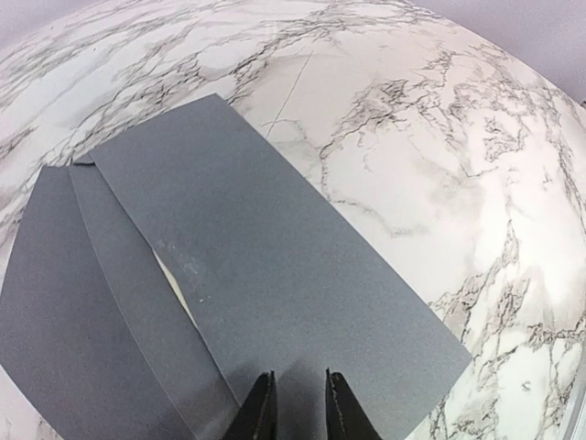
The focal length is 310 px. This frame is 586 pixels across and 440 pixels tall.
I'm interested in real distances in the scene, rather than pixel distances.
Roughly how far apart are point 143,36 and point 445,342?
361 mm

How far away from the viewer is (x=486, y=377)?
113mm

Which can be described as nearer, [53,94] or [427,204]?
[427,204]

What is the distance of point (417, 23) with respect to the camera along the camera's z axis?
0.340 metres

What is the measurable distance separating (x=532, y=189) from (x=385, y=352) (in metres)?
0.174

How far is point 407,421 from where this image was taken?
10.1cm

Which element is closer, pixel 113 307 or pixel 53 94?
pixel 113 307

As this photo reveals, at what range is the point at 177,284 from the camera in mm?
122

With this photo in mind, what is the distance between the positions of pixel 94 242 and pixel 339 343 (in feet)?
0.400

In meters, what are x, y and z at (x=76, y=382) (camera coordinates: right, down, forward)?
(-0.082, 0.058, 0.084)

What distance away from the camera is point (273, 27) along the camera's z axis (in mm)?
273

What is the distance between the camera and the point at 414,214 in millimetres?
158

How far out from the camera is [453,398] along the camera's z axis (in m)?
0.108

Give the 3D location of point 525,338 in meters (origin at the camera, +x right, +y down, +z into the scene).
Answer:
(0.118, 0.058, 0.124)

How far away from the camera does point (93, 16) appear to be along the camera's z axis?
0.300m

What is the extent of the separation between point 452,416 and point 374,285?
0.229ft

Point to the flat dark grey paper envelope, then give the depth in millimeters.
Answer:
(276,266), 132 millimeters

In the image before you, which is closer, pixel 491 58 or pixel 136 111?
pixel 136 111
